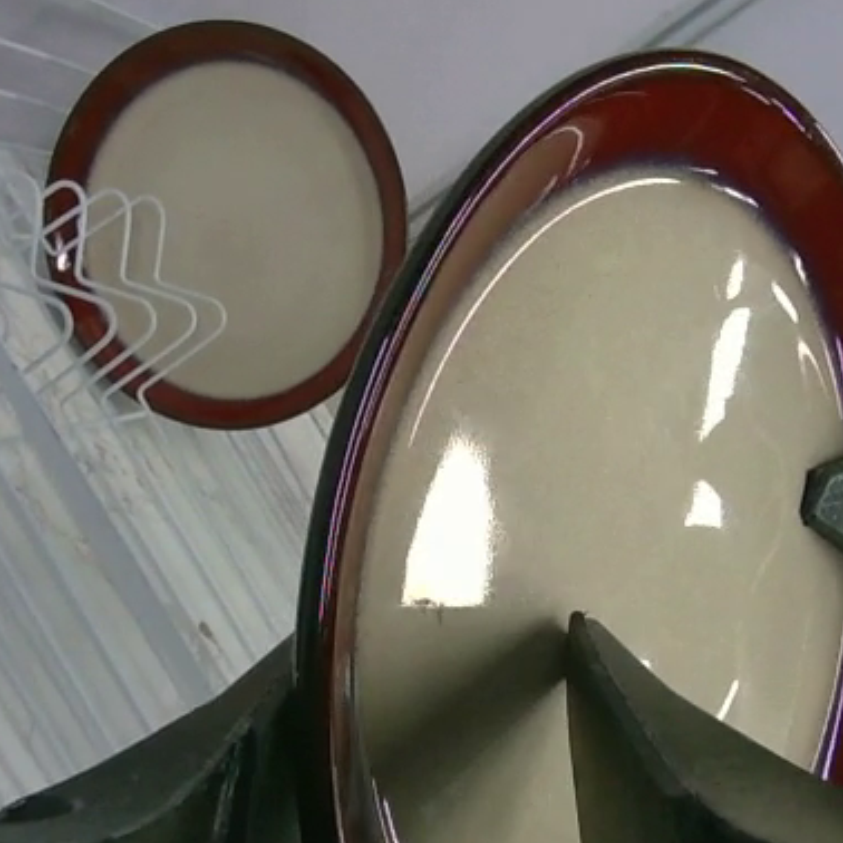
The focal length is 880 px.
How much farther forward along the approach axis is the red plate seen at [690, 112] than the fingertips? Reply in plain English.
The red plate seen at [690, 112] lies ahead of the gripper tips, along the gripper axis, by 8.0 cm.
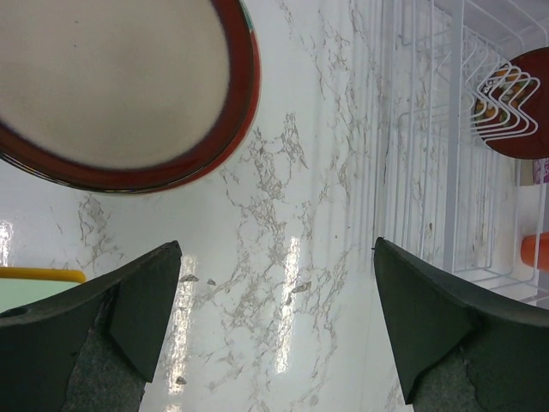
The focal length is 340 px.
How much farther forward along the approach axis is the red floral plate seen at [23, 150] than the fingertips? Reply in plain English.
The red floral plate seen at [23, 150] lies ahead of the gripper tips, along the gripper axis, by 6.7 cm.
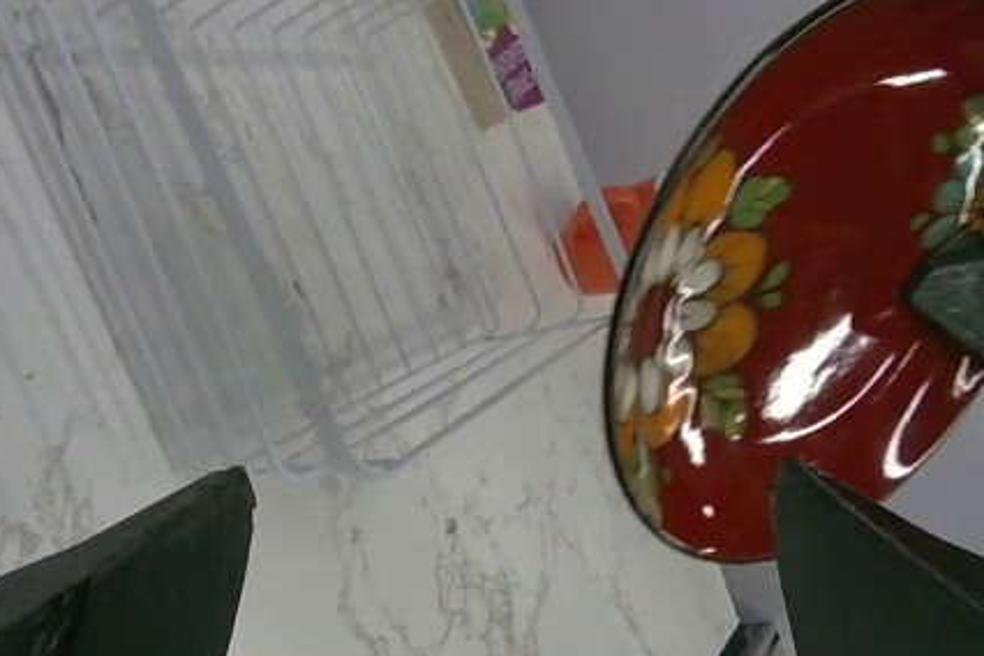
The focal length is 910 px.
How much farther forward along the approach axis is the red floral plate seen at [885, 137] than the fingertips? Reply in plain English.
The red floral plate seen at [885, 137] lies ahead of the gripper tips, along the gripper axis, by 10.9 cm.
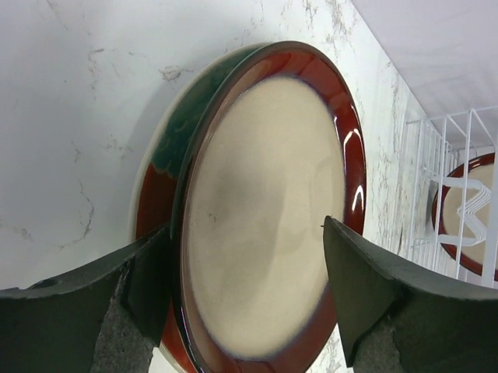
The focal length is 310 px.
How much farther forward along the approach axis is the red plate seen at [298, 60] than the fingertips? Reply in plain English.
The red plate seen at [298, 60] lies ahead of the gripper tips, along the gripper axis, by 9.4 cm.
